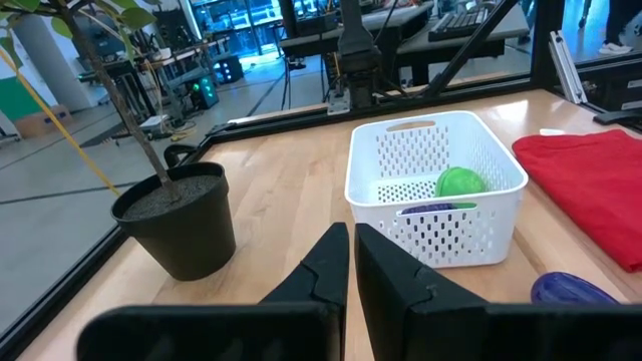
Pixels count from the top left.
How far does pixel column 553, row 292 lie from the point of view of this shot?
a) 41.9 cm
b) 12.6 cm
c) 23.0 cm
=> c)
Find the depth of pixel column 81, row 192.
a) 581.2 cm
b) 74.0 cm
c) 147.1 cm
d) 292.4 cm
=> d)
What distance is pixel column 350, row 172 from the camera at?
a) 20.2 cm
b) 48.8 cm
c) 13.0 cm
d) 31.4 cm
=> d)
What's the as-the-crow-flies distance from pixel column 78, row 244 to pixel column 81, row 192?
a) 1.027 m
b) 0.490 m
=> a)
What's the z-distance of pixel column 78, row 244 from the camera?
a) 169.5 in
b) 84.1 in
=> b)
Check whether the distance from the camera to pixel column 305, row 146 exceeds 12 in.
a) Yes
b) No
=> a)
